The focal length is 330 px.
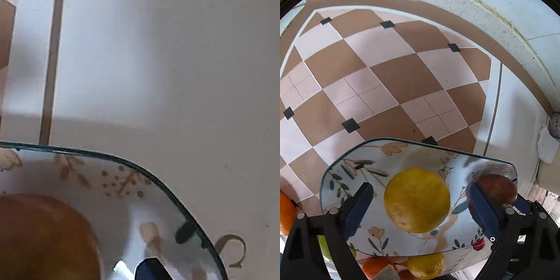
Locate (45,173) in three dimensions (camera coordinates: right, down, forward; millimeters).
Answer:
(-36, 13, 122)

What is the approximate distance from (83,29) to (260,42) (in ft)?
0.297

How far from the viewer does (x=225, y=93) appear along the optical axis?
15.4 cm

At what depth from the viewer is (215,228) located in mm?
147

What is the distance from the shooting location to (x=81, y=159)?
0.118m

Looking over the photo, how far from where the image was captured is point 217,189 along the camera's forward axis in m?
0.149

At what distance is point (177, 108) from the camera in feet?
0.498

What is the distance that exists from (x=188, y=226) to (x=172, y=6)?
0.105 meters

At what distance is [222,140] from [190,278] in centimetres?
6.3

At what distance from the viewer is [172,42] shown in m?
0.155

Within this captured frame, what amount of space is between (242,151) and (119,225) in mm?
68

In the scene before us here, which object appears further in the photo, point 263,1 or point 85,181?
point 263,1

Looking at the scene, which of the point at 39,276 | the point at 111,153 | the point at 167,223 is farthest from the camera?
the point at 111,153

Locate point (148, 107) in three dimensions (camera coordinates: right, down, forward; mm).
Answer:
(4, -15, 151)

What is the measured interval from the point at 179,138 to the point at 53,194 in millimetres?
62

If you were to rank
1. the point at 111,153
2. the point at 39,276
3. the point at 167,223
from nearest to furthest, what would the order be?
the point at 39,276
the point at 167,223
the point at 111,153

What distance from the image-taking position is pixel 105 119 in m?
0.149

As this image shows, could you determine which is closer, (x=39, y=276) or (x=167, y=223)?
(x=39, y=276)

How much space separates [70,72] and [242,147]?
88 mm

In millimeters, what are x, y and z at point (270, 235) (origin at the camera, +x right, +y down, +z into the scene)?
(67, 43, 148)

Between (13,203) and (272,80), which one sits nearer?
(13,203)

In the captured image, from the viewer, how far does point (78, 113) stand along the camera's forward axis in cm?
14.9

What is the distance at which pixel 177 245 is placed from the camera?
12.2 cm
